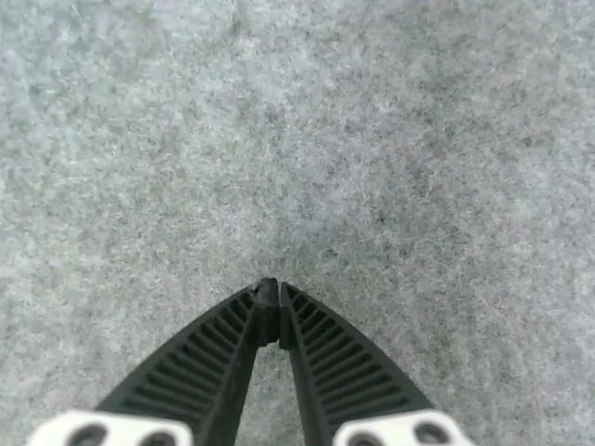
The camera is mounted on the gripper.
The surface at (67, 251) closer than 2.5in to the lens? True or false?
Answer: false
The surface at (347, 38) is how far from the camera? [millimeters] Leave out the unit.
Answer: 161
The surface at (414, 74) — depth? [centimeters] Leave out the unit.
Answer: 16.1
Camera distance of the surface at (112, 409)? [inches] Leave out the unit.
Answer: 3.0
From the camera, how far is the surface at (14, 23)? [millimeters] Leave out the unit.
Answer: 161
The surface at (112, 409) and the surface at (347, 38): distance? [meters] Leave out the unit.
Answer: 0.144
